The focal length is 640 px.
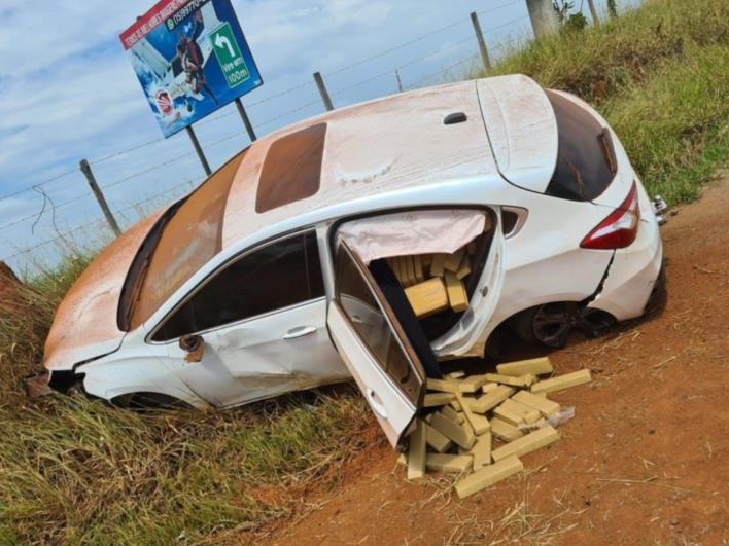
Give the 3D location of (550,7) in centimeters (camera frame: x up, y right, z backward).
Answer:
(406, 284, -983)

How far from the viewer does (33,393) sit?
15.1 ft

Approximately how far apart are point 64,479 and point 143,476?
0.56 metres

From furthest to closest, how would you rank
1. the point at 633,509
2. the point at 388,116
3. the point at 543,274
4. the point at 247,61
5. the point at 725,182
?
the point at 247,61
the point at 725,182
the point at 388,116
the point at 543,274
the point at 633,509

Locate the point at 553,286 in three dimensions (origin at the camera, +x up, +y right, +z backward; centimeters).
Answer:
(-7, 104, -355)

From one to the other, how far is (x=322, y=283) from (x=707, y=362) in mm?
2125

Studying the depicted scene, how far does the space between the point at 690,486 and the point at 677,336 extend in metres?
1.22

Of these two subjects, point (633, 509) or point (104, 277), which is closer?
point (633, 509)

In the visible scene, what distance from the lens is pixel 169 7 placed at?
834cm

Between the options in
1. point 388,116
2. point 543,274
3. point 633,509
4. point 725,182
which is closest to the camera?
point 633,509

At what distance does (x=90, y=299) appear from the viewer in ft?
15.0

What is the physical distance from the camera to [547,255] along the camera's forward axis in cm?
347

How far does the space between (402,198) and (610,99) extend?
5563mm

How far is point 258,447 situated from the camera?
4162mm

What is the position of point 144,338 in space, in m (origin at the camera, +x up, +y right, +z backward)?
(-0.41, -1.37, -4.02)

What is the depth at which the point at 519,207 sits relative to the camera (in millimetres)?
3438

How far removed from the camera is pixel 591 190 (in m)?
3.51

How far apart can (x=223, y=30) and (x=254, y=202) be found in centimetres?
505

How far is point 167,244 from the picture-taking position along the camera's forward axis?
4.42 metres

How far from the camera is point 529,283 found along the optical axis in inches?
139

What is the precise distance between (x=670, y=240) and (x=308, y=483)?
3237 mm

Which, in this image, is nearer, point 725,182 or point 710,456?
point 710,456

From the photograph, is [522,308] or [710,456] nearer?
[710,456]
